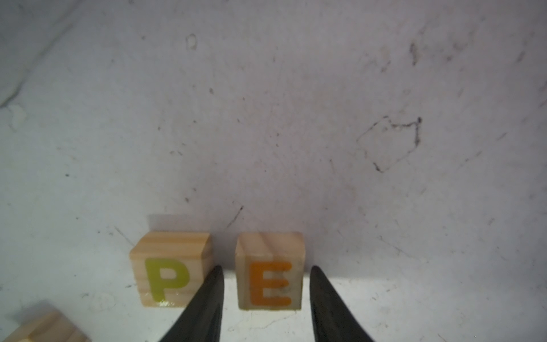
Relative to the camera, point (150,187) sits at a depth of 8.5 cm.
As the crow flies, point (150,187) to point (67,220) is 4.6 cm.
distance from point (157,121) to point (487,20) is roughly 12.4 cm
